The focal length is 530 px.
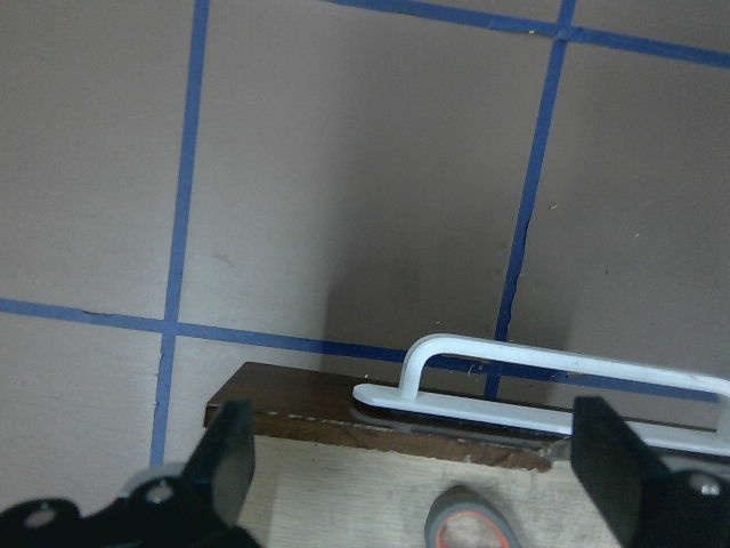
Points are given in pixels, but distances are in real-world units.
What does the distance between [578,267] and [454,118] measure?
0.141m

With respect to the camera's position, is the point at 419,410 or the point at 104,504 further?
the point at 104,504

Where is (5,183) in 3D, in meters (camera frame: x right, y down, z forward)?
(-0.257, -0.062, 0.370)

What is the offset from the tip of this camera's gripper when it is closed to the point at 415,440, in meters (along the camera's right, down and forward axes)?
(0.005, 0.029, 0.056)

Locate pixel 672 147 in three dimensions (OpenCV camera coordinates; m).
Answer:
(0.213, -0.089, 0.380)

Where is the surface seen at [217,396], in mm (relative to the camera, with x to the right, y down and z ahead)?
(-68, 54, 230)

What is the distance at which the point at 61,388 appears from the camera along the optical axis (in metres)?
0.392

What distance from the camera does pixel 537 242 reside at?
1.269 ft

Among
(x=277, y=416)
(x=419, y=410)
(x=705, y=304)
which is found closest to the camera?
(x=277, y=416)

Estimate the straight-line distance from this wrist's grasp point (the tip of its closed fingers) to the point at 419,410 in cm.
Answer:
8.1

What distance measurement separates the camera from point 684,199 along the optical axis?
15.18 inches

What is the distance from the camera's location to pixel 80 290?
382 millimetres

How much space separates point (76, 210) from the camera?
374 mm

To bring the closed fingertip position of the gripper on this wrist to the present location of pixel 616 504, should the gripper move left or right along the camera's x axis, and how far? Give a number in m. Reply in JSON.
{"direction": "right", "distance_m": 0.041}

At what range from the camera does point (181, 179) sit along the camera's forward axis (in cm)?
37.3

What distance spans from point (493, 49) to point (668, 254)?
7.69 inches

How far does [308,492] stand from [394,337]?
0.140 meters

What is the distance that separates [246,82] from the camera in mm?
365

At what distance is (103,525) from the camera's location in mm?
98

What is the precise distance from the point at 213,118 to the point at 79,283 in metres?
0.153

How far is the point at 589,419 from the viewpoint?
132mm

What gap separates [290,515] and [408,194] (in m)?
0.219

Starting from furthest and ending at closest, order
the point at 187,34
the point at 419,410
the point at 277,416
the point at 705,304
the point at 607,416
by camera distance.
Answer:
the point at 705,304
the point at 187,34
the point at 419,410
the point at 277,416
the point at 607,416

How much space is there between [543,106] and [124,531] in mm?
362

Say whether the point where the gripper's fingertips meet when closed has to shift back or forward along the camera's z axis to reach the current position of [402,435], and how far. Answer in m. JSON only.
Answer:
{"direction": "forward", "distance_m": 0.055}

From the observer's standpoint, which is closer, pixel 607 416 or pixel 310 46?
pixel 607 416

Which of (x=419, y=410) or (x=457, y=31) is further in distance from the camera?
(x=457, y=31)
